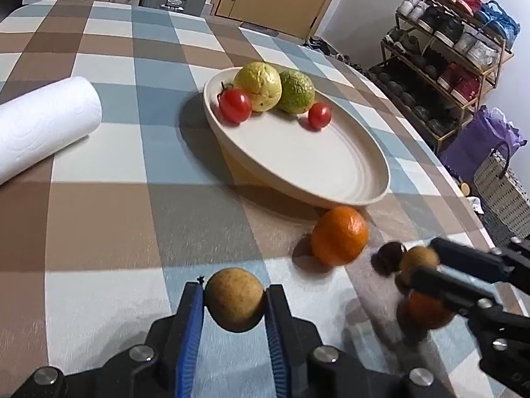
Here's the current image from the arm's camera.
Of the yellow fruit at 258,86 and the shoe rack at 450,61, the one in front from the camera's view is the yellow fruit.
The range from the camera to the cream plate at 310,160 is 29.4 centimeters.
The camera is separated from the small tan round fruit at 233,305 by 11.5 centimeters.
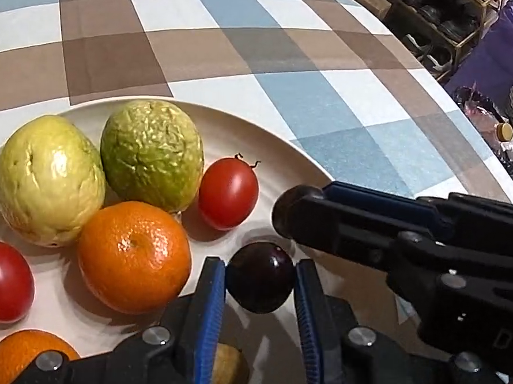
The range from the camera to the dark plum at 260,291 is 11.5 centimeters.
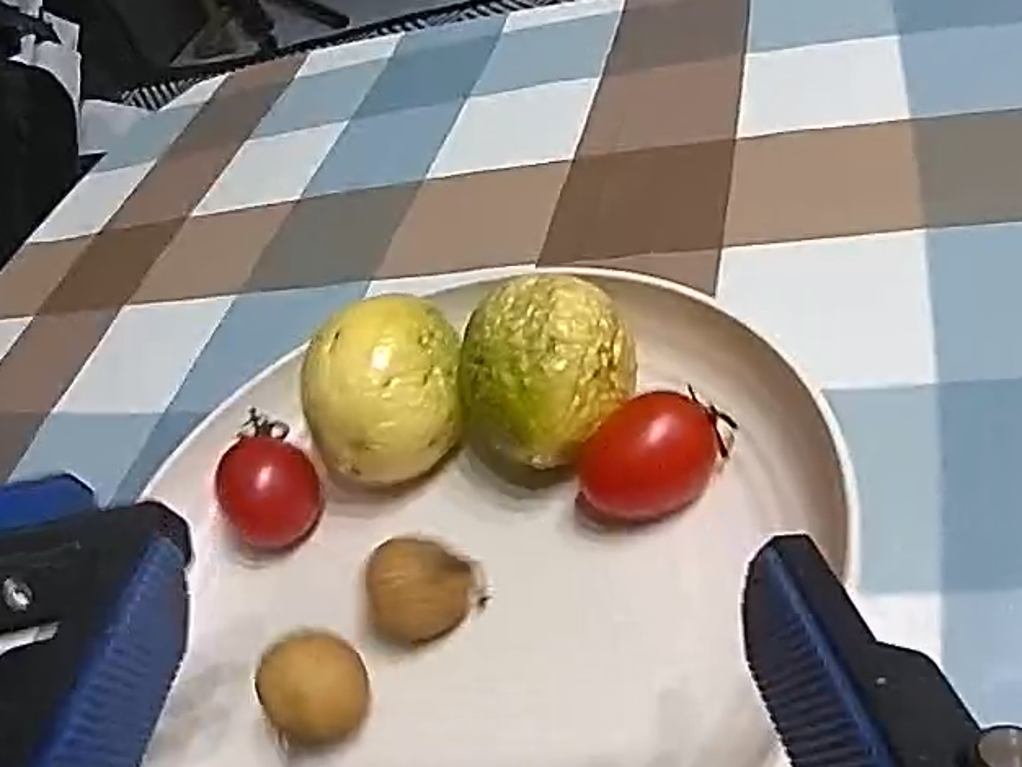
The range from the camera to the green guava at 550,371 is 24.0 centimeters.
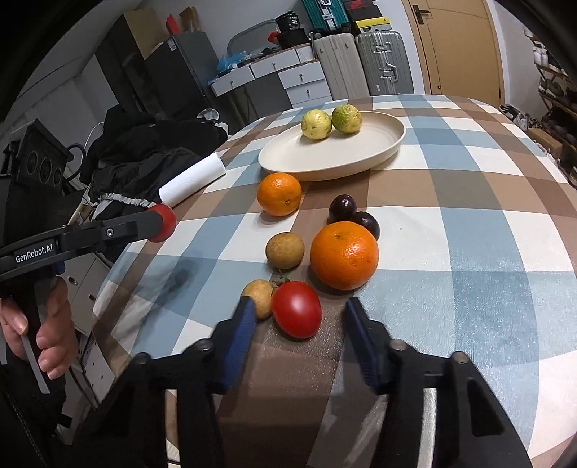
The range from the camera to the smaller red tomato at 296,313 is 11.6 centimeters.
